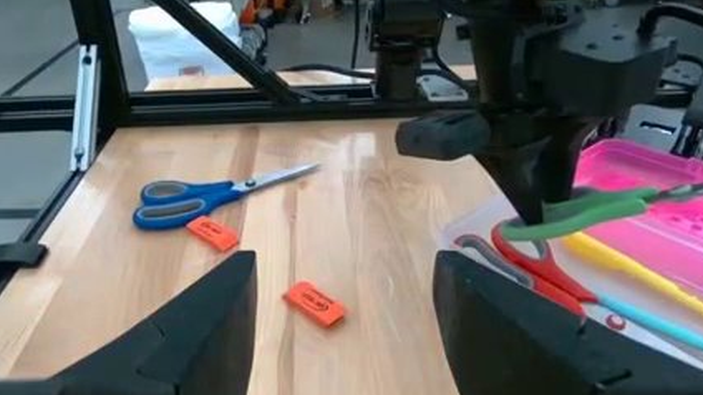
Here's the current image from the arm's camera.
Q1. After a quarter turn to the left, which edge would the blue scissors be closer to, the top or bottom?
A1. Bottom.

Q2. After a left-right flip of the image, is the blue scissors to the left or right of the orange eraser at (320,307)?
A2. Right.

